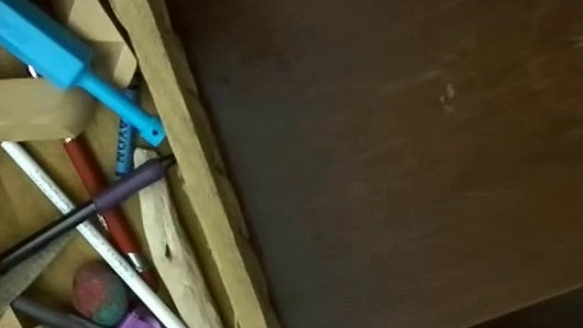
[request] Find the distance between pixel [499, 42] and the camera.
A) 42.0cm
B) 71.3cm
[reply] A
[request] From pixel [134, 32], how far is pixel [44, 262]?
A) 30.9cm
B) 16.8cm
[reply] B
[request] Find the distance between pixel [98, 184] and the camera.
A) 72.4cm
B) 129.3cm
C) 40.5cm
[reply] C
